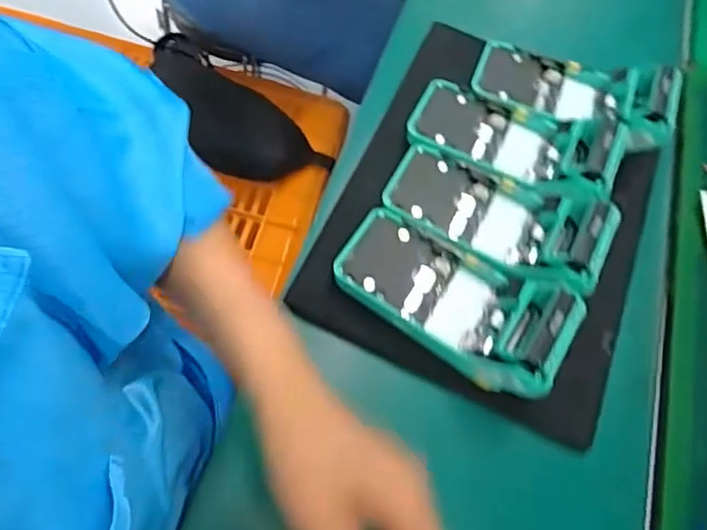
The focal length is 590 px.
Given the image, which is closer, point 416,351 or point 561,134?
point 416,351

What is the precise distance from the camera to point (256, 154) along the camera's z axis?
826 mm

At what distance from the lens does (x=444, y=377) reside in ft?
1.526

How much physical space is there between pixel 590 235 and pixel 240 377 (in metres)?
0.280

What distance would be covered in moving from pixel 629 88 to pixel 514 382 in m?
0.311

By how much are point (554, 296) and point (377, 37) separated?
1.685 ft

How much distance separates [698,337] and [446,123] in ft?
0.888

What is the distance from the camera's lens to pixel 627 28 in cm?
72.6

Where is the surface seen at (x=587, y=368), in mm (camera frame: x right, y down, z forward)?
(181, 78, 482)

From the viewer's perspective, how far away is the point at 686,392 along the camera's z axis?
0.483m

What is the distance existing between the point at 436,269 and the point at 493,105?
0.178m

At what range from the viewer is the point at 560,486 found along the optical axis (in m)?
0.765

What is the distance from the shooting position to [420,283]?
0.467m

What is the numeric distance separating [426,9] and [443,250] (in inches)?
12.93

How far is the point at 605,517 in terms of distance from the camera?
71.8 cm

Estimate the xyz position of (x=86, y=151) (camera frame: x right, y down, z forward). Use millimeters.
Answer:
(-129, -55, 272)

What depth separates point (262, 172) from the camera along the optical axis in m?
0.845

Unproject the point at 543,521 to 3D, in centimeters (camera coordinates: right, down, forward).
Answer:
(22.1, 29.9, 74.0)

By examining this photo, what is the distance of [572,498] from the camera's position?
0.750m
